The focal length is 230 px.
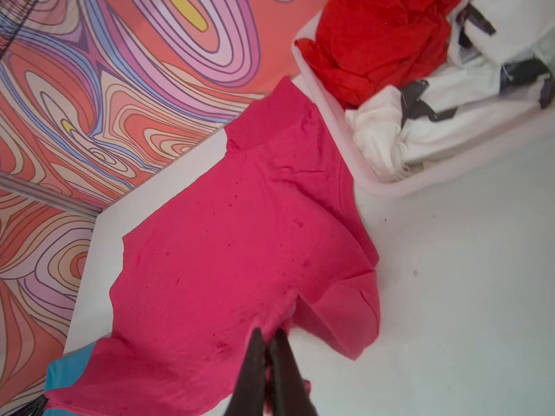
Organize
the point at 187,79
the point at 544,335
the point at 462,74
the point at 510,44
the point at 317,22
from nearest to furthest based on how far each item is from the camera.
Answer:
the point at 544,335 → the point at 510,44 → the point at 462,74 → the point at 317,22 → the point at 187,79

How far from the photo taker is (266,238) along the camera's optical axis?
42.1cm

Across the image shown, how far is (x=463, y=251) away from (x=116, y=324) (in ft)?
2.291

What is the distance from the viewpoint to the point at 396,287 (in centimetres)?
29.7

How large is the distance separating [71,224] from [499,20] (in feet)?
3.768

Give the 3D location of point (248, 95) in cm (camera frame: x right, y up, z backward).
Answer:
(-7.7, 27.6, -60.3)

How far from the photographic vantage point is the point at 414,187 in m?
0.230

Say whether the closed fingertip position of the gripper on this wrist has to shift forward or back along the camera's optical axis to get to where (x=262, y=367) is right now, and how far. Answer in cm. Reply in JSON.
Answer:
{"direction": "back", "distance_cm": 2.4}

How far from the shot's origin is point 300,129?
471 mm

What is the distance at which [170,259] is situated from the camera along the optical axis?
538mm

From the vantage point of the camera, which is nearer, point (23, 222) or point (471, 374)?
point (471, 374)

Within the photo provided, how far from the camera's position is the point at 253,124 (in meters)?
0.560

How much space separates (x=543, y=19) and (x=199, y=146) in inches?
25.13

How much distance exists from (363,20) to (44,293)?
1.025 meters

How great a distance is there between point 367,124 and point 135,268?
2.038ft

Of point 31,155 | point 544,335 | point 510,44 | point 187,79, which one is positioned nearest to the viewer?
point 544,335

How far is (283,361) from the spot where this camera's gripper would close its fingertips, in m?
0.023

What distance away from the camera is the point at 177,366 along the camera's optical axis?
0.417 m

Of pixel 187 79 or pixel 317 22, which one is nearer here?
pixel 317 22

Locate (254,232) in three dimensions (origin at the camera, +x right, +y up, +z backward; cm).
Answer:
(-4.5, -4.3, -44.1)

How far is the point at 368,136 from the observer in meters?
0.301

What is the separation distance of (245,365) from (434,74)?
16.54 inches

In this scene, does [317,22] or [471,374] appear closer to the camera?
[471,374]

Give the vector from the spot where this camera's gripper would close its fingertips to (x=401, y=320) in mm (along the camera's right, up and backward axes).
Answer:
(152, -74, -189)

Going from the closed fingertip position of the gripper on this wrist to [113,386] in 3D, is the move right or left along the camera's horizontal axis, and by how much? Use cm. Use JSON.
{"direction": "left", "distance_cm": 28.9}

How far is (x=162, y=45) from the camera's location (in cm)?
48.8

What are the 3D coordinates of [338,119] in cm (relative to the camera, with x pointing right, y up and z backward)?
(8.3, 11.4, -32.4)
